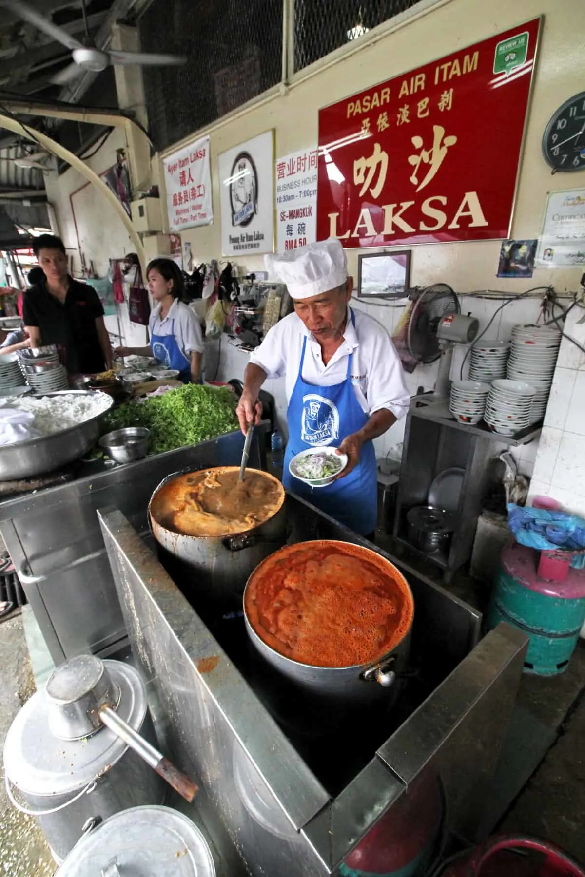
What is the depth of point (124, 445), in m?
1.997
